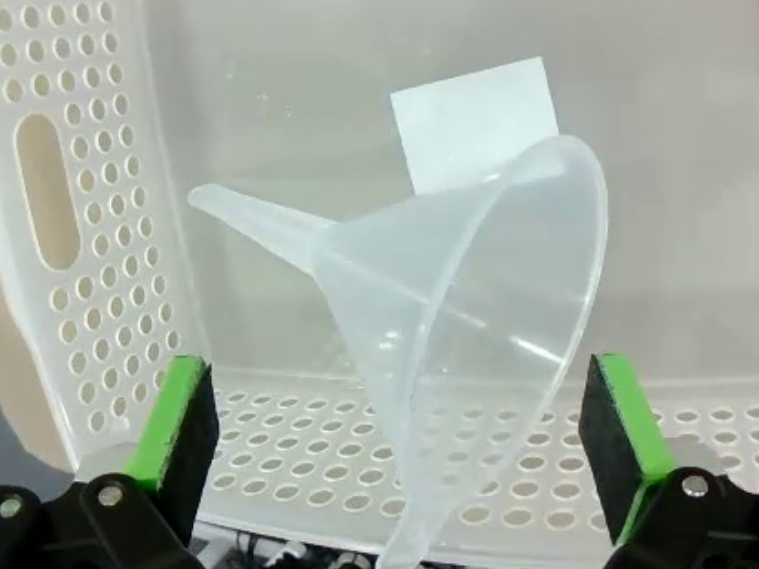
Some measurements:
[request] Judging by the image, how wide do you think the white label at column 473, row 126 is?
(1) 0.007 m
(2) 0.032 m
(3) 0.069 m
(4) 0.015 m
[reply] 2
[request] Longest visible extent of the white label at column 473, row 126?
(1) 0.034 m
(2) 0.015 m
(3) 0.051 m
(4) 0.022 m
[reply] 3
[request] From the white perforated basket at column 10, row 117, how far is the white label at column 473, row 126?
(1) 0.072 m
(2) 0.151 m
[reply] 2
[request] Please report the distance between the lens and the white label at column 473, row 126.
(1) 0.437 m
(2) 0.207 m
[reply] 2
